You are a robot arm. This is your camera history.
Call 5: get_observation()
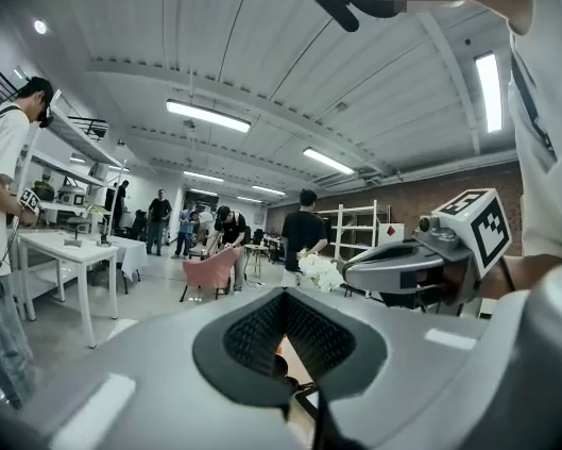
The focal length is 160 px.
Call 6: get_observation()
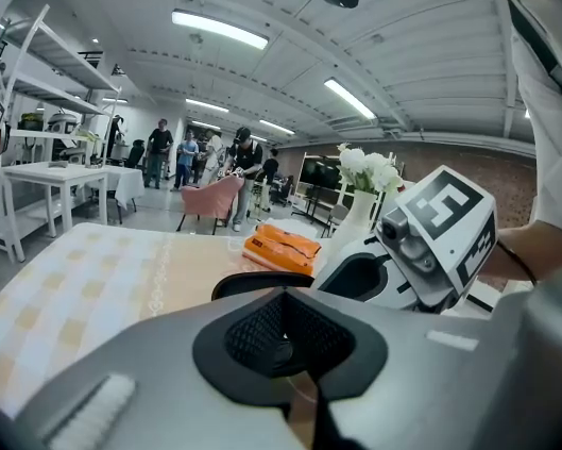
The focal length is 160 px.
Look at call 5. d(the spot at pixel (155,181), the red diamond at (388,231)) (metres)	7.28
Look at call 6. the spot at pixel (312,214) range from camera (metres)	4.71
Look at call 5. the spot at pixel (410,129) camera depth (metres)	1.88
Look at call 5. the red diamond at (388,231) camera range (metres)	2.85
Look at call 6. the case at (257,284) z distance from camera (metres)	0.23
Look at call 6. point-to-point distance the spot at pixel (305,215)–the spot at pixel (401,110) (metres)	3.76
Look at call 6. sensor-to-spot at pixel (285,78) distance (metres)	2.50
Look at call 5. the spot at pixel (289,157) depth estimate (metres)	3.73
